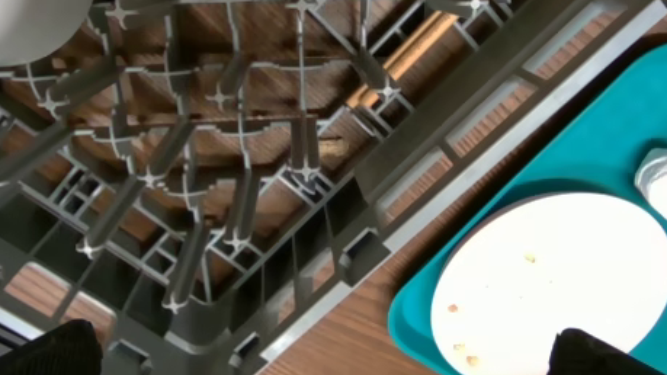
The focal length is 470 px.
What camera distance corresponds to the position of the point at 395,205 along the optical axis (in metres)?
0.268

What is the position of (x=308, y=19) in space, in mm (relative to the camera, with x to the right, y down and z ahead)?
(-15, -98, 274)

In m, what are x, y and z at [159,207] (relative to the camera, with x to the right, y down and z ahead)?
(-0.121, 0.013, 0.325)

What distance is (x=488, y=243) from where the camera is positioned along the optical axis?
0.353 meters

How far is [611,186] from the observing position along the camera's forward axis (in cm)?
34.6

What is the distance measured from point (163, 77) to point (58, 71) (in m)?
0.061

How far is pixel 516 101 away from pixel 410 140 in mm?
64

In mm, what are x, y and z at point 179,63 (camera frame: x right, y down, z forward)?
(-90, -72, 273)

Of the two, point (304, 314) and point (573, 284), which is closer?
point (304, 314)

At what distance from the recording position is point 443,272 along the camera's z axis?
0.357 metres

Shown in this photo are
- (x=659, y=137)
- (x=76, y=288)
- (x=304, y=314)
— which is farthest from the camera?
(x=659, y=137)

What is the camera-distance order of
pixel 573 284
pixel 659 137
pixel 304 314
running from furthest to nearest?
pixel 573 284 → pixel 659 137 → pixel 304 314

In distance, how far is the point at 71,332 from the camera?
86 mm

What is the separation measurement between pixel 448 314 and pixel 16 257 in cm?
30.2

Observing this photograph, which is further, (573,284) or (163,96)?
(573,284)

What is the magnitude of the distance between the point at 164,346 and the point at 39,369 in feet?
0.761

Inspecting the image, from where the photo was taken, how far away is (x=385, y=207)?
257mm

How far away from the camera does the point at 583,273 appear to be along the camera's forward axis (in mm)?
372

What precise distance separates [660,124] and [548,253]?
0.390 ft

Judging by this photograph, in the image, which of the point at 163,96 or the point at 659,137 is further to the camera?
the point at 659,137

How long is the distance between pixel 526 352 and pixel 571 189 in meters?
0.150

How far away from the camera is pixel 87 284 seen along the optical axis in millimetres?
287

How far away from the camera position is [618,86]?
31.1cm
